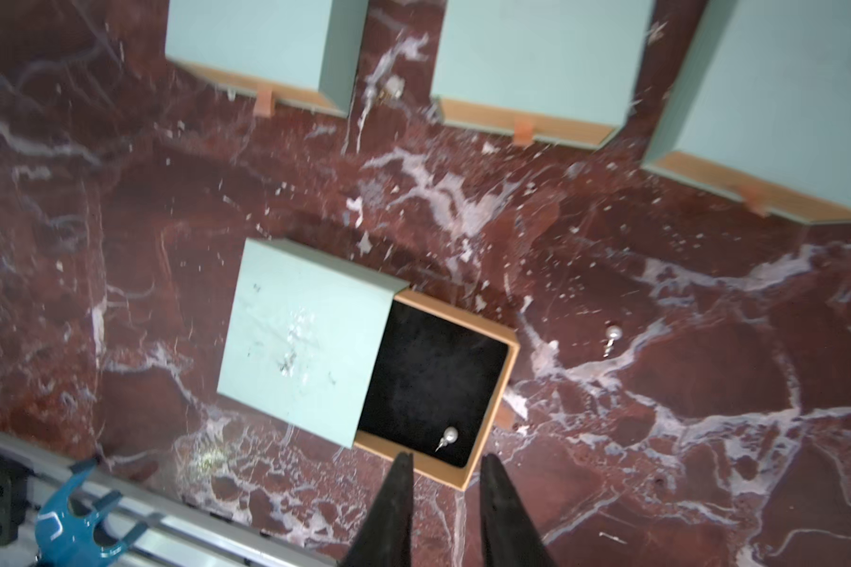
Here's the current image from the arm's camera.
From the point of view of a person staring straight into this camera, is the marble toward their left or right? Return JSON.
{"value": "left"}

If this image is rotated 90 degrees clockwise, would the marble end up below or above the gripper? Return JSON.
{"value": "below"}

